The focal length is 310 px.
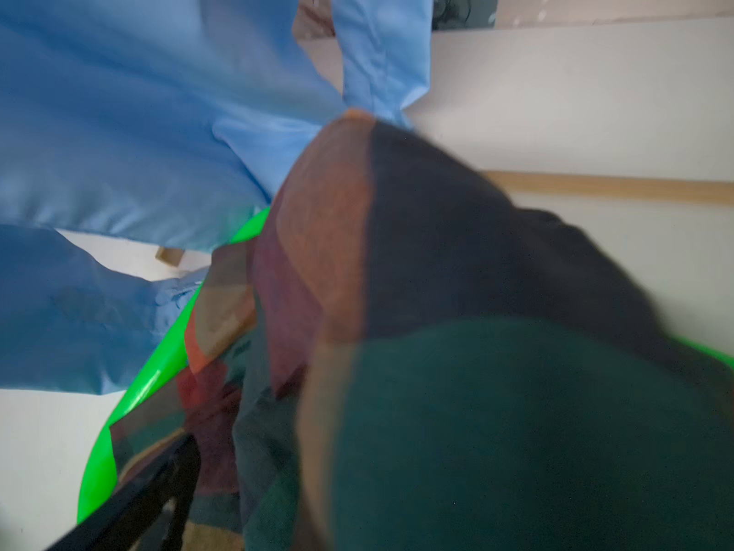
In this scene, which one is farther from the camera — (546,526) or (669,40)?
(669,40)

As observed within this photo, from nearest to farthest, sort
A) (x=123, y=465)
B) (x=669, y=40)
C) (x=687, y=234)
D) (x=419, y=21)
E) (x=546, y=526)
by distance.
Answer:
(x=546, y=526) < (x=123, y=465) < (x=419, y=21) < (x=687, y=234) < (x=669, y=40)

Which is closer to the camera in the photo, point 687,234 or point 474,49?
point 687,234

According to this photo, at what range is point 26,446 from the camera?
1.052 ft

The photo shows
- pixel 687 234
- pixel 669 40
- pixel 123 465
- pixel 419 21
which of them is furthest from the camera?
pixel 669 40

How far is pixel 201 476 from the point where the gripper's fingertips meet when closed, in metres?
0.114

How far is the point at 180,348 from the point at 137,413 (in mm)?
45

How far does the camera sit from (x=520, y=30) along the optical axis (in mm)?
392

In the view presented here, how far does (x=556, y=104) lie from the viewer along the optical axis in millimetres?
338

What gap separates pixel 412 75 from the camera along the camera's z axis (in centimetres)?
28.2

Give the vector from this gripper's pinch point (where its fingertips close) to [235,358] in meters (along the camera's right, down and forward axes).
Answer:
(-0.082, 0.001, 0.103)

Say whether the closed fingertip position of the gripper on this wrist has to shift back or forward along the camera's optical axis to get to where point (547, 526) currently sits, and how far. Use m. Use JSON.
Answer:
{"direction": "back", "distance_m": 0.032}

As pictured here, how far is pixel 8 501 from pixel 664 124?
2.425 ft

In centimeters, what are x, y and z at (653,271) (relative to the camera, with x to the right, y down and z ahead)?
(22.7, -0.3, 25.8)

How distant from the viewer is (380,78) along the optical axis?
0.925ft

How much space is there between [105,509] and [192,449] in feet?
0.093

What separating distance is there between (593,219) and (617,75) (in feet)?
0.561

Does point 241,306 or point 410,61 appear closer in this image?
point 241,306

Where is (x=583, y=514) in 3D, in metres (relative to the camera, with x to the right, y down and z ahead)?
(0.045, 0.046, 0.067)

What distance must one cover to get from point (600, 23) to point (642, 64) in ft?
0.278

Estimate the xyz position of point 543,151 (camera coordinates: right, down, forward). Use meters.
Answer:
(0.176, -0.116, 0.319)

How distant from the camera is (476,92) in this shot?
0.367 metres

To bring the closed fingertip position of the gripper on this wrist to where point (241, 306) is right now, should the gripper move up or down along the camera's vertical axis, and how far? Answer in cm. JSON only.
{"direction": "up", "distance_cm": 3.1}

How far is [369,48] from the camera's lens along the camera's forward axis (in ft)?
0.829

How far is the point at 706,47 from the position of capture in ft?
1.072

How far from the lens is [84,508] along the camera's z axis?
20.1cm

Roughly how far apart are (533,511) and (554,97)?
393mm
